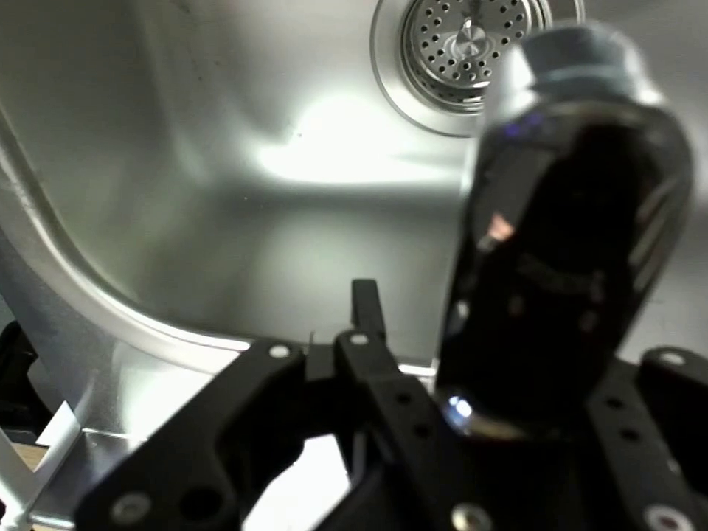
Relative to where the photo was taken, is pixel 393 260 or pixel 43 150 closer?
pixel 43 150

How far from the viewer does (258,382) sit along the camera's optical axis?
0.108m

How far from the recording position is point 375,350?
0.123 m

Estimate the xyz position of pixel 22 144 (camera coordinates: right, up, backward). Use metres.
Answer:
(-0.152, 0.055, -0.241)

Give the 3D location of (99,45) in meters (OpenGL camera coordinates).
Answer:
(-0.139, 0.120, -0.288)

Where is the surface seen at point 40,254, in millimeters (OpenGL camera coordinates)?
(-159, 5, -267)

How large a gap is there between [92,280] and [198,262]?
66mm

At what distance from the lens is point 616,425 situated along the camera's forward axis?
9.4 centimetres

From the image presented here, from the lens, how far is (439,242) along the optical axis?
39.3 cm

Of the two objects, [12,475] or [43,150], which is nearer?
[43,150]

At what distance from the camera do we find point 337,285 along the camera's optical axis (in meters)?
0.347

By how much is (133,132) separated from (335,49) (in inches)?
5.57

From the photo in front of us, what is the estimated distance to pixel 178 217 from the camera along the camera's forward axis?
332mm

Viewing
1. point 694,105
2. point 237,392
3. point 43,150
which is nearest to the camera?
point 237,392

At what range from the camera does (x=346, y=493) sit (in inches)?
3.39

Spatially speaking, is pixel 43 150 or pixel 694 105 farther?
pixel 694 105

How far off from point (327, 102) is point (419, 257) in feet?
0.415

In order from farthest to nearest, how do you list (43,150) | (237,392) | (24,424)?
(24,424), (43,150), (237,392)

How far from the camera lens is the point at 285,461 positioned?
120mm

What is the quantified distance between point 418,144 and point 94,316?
0.799 ft

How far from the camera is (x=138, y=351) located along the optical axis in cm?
30.9

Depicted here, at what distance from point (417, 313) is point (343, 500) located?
0.261m

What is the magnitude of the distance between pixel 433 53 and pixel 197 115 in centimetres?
16.2
